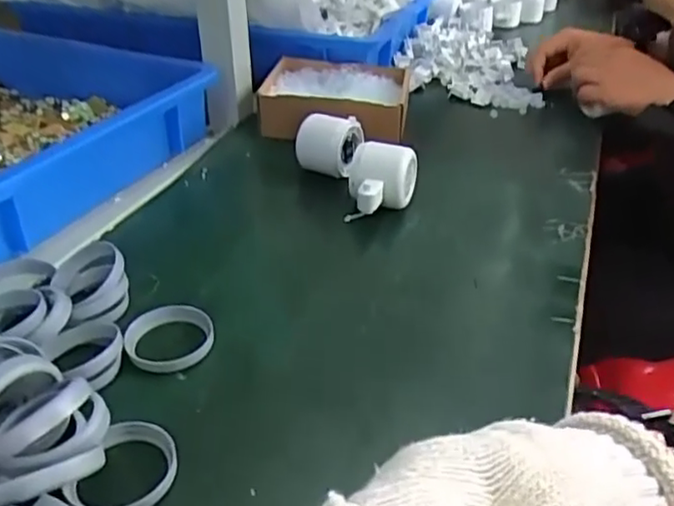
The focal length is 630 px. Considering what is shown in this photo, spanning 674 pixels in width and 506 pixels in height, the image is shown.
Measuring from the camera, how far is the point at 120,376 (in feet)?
1.414

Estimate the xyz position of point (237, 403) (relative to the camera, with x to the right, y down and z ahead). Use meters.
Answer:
(-0.064, 0.097, 0.414)

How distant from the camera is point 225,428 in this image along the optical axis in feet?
1.295

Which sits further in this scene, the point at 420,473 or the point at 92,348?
the point at 92,348

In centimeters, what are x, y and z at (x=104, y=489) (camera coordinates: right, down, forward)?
(-12.7, 13.0, 35.8)

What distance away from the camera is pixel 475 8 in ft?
3.892

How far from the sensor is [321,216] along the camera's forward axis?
631 millimetres

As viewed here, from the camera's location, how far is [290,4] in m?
0.836

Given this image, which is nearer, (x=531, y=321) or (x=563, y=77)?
(x=531, y=321)

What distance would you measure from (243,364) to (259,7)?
56.1cm

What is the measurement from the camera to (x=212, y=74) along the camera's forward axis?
70.5 centimetres

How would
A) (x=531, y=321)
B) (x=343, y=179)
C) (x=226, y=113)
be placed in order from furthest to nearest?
(x=226, y=113), (x=343, y=179), (x=531, y=321)

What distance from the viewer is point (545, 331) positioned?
0.465 meters

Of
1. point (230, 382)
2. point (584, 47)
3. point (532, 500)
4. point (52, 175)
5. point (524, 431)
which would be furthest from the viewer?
point (584, 47)

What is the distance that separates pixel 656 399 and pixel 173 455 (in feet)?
2.660

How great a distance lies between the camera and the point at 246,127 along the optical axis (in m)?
0.756

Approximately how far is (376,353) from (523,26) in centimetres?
106.2

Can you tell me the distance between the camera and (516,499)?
7.11 inches

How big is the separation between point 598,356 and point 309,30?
601mm

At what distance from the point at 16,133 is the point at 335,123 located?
0.350m

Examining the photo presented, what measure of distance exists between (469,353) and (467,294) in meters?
0.055

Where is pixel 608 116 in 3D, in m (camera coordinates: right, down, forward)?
(0.352, -0.177, 0.797)

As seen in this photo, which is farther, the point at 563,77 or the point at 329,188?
the point at 563,77
